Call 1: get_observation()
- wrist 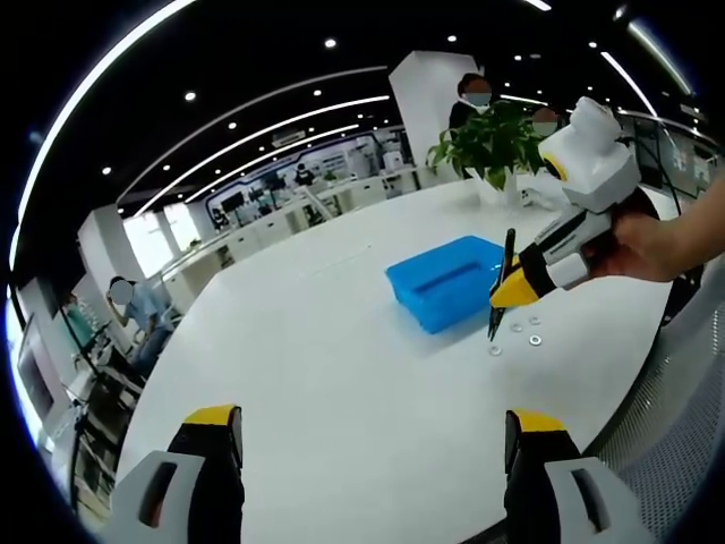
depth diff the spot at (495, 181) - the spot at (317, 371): 11.1 in
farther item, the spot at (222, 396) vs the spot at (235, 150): The spot at (235, 150)
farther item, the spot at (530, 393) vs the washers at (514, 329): The washers at (514, 329)
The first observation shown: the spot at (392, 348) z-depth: 11.3 in
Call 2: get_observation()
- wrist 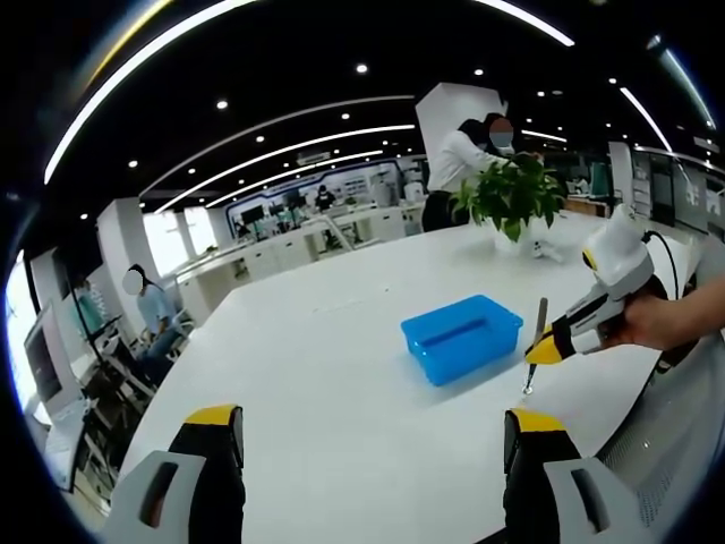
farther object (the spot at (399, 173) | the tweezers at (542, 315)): The spot at (399, 173)
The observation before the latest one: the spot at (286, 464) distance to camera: 7.2 in
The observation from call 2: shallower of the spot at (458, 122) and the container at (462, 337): The container at (462, 337)
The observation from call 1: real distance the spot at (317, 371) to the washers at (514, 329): 9.8 in
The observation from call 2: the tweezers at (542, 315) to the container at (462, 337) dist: 7.1 in
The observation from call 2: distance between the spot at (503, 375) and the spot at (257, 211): 216.3 in
